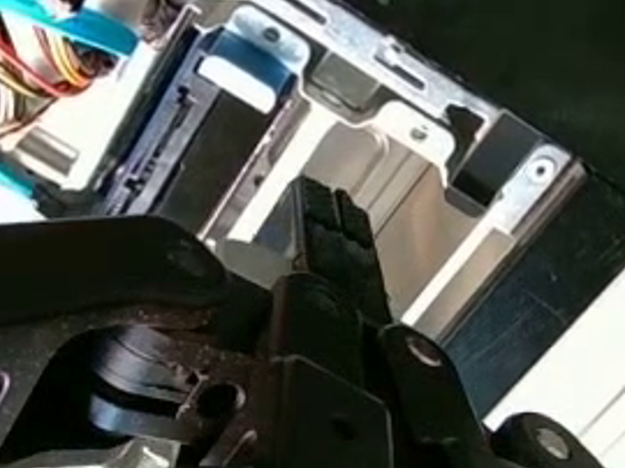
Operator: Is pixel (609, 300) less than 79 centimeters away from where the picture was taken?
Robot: yes
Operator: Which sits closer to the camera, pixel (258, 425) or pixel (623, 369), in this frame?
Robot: pixel (258, 425)
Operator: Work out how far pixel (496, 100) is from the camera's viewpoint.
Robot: 17.1 centimeters
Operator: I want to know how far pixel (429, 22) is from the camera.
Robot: 16.6 centimeters
